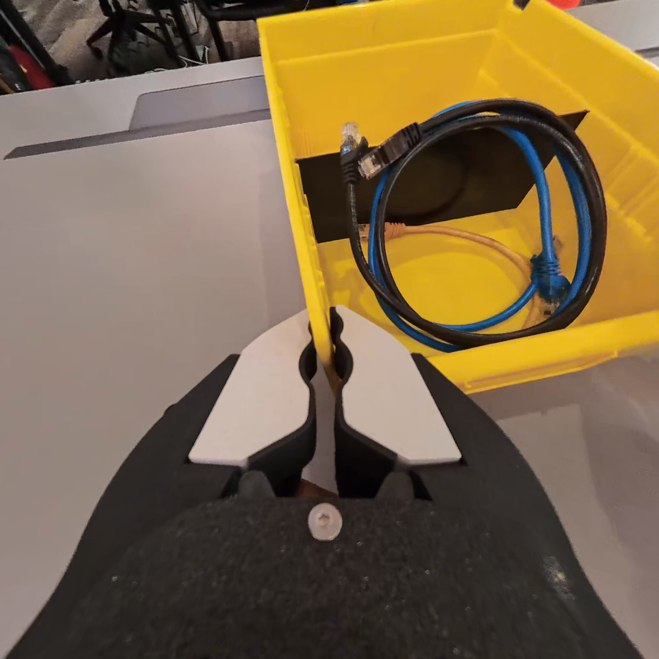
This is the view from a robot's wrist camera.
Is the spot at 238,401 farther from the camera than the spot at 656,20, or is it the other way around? The spot at 656,20.
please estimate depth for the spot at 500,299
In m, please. 0.207m.
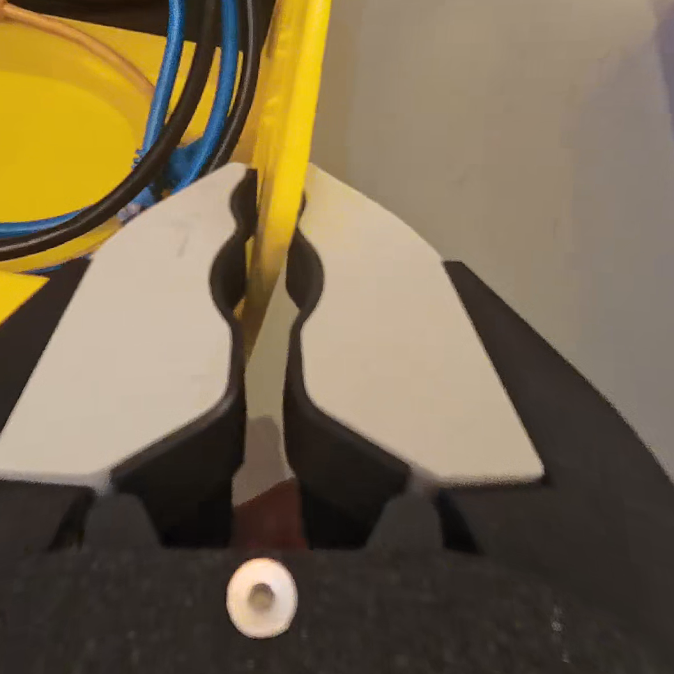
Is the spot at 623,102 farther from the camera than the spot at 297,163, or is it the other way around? The spot at 623,102.
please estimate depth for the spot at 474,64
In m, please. 0.251m.
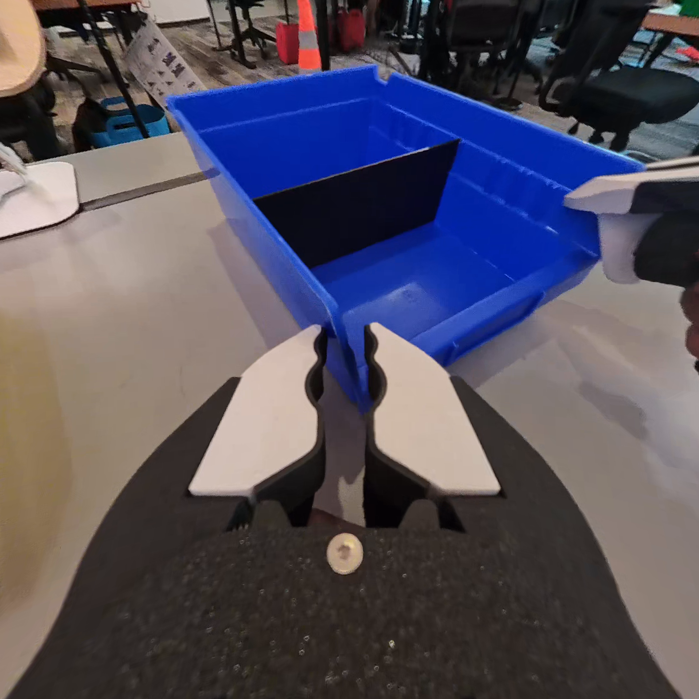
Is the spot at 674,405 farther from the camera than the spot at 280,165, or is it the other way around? The spot at 280,165.
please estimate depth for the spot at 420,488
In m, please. 0.064m.
